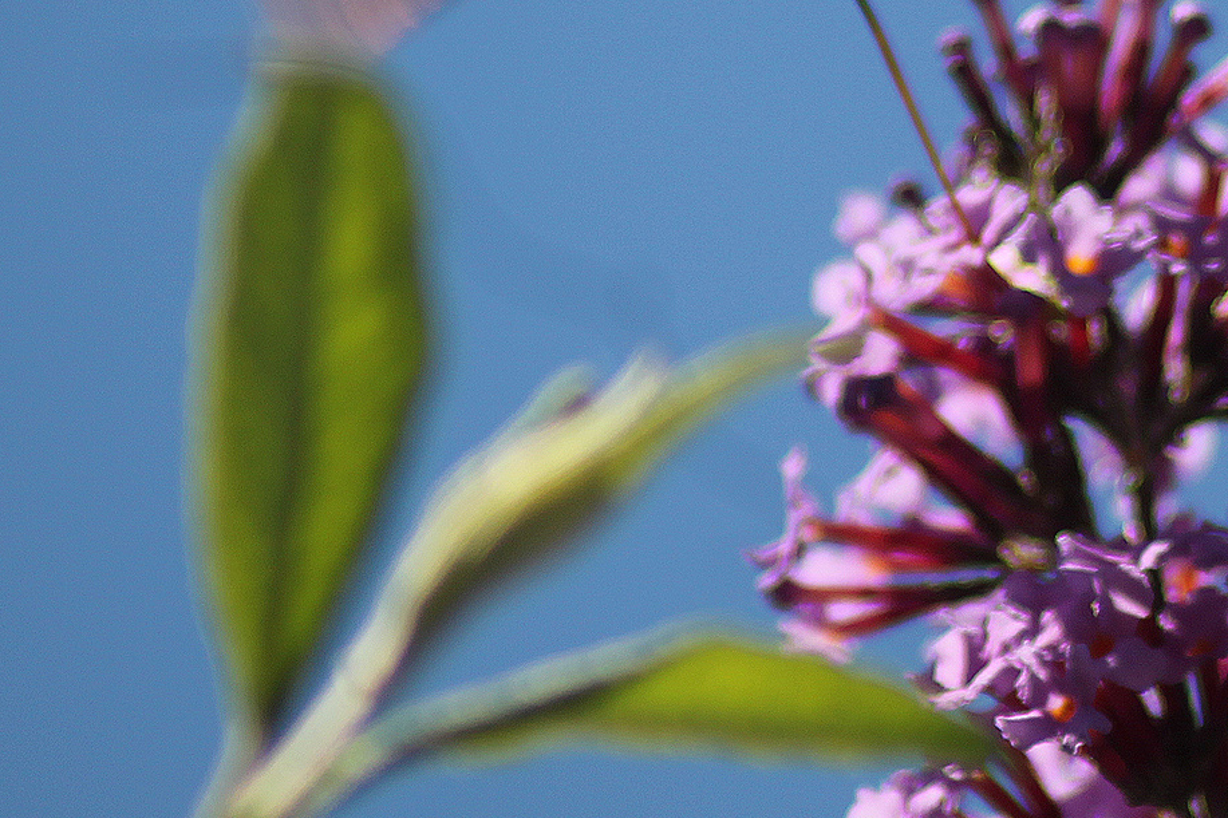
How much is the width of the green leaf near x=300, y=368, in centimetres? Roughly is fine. 1
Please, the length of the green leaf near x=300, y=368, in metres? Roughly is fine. 0.03
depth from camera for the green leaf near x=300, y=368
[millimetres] 101
